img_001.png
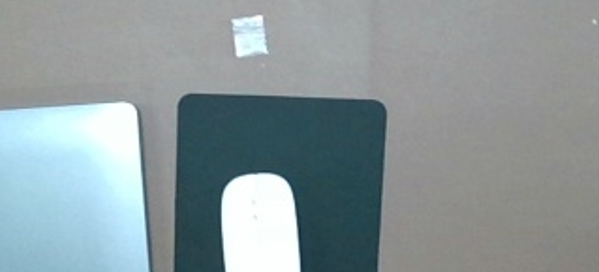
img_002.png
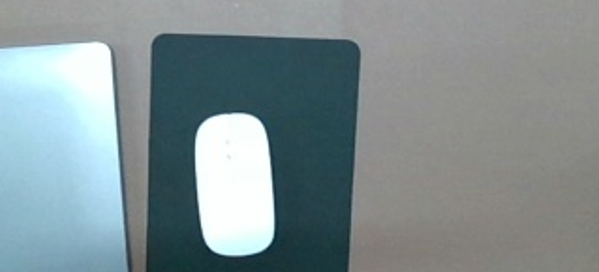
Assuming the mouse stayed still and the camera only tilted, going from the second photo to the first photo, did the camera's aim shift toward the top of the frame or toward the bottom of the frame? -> Toward the top of the frame
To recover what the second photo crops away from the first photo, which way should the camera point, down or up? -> Up
